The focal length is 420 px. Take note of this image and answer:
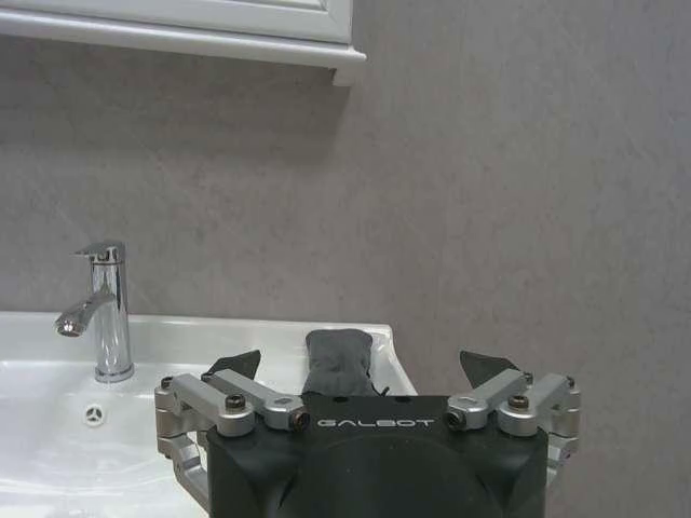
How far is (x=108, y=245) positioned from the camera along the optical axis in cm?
53.5

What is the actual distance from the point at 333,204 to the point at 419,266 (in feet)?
0.560

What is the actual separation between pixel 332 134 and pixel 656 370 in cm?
71.3

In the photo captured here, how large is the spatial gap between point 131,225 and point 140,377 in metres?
0.220

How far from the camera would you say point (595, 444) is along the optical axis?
76.7cm

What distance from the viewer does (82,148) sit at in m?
0.589

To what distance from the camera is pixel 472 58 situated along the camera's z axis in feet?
2.022

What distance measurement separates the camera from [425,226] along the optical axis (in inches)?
26.13

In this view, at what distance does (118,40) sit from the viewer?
1.577ft

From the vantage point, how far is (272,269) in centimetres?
64.9

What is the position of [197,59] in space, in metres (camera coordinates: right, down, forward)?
(-0.198, -0.283, 0.582)

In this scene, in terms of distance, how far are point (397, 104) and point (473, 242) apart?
0.810ft

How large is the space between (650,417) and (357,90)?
0.784 meters

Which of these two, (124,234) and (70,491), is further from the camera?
(124,234)

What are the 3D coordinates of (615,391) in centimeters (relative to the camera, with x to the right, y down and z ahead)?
(50.2, 23.4, 75.0)

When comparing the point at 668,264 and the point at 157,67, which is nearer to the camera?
the point at 157,67

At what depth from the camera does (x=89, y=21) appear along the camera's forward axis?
46.9 centimetres

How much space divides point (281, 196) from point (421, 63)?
0.935 ft

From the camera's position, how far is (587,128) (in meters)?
0.655

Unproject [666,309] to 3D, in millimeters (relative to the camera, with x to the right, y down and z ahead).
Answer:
(577, 83, 728)
